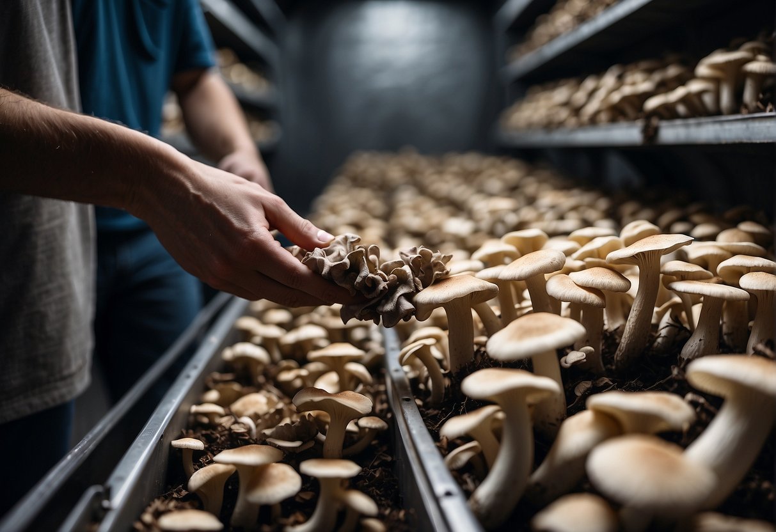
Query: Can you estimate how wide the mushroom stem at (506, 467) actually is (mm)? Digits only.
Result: 21
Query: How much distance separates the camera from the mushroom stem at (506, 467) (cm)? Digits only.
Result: 40.9
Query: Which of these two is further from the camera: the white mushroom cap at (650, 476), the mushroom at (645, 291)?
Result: mushroom
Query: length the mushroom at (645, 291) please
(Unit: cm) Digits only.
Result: 10.0
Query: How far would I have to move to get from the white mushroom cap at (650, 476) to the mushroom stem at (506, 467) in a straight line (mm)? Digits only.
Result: 98
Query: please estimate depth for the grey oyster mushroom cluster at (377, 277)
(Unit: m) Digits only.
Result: 0.508
